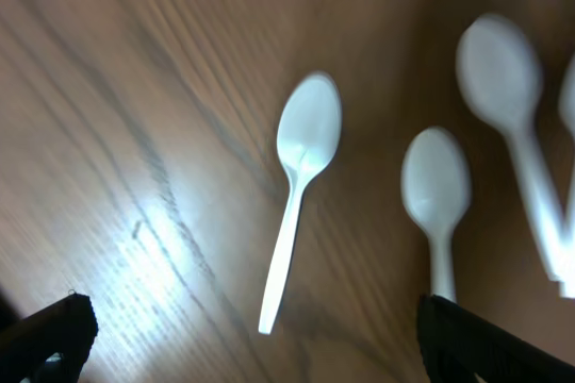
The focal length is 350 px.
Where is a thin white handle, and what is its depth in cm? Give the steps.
Location: (278, 271)
Edge pixels: (263, 333), (299, 183)
Size in pixels = √((299 − 263)² + (333 − 183)²) = 154 px
Physical size ≈ 10.6 cm
Distance = focal length × physical size / size in pixels = 350 × 10.6 / 154 = 24.1 cm
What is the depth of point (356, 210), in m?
0.22
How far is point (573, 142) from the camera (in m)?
0.21
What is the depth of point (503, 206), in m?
0.22
